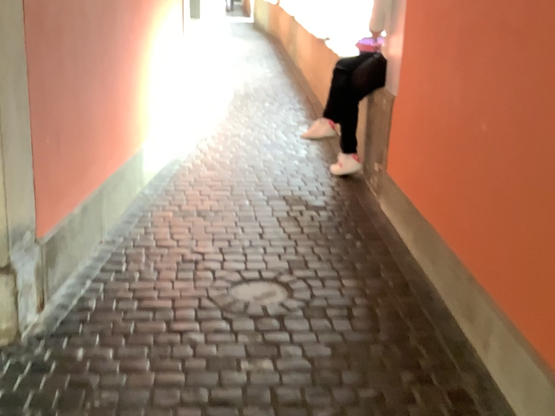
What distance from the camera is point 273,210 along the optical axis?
4216mm

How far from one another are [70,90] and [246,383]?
1.44 metres

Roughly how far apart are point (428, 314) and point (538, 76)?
3.72 feet

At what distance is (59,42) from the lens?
2.89 m

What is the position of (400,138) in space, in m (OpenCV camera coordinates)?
(0.65, -0.37, 3.94)

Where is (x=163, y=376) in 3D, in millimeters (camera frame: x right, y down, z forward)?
(-389, 574, 2512)

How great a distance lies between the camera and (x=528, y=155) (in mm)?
2317

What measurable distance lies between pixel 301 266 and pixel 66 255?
1069mm

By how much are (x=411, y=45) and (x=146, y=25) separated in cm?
157

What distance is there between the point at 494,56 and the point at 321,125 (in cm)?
221

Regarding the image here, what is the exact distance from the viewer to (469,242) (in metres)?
2.87

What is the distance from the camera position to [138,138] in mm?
4335

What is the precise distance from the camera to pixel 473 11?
282 cm

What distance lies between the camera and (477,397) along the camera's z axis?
246 cm

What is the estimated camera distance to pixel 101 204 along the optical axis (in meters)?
3.57

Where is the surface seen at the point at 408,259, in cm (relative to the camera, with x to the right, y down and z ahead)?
(62, 24, 356)

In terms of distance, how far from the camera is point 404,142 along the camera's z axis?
12.7 ft
